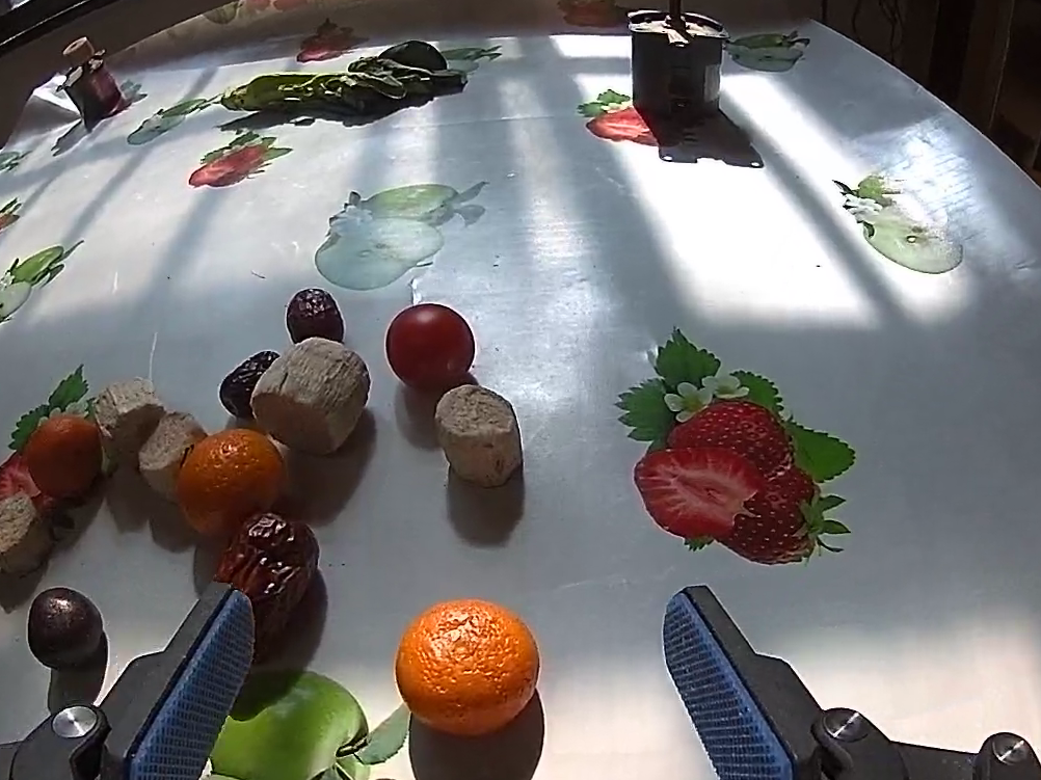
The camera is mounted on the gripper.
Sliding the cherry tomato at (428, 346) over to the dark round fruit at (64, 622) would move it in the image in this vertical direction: down.
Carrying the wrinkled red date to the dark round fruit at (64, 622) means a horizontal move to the left in the frame.
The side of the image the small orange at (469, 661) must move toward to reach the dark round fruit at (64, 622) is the left.
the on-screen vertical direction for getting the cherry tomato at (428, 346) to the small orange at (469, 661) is down
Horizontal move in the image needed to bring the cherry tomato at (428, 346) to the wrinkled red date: left.
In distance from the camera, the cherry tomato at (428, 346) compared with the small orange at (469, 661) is farther.
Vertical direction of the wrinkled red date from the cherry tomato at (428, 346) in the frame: down
